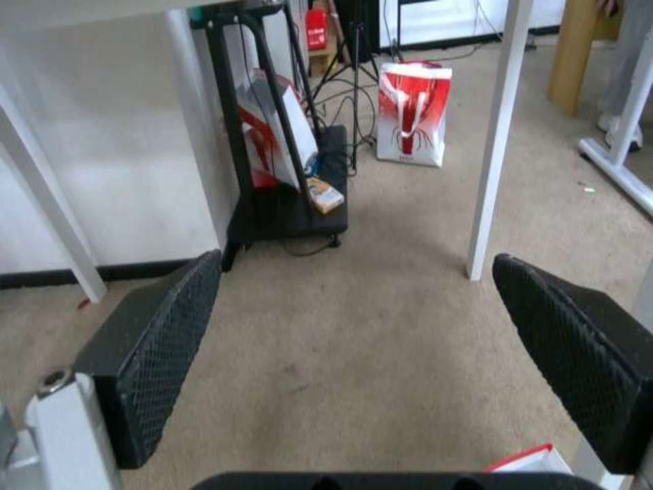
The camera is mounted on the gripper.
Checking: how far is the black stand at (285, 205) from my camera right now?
Roughly 118.0cm
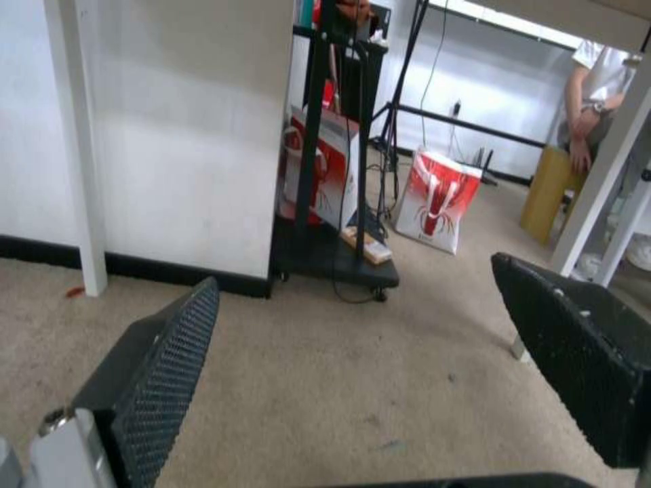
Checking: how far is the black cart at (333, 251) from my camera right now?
Roughly 107.3cm
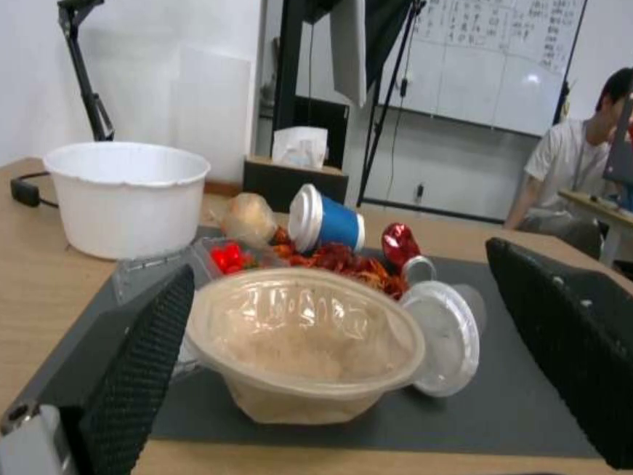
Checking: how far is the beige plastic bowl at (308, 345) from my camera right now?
Roughly 33.6cm
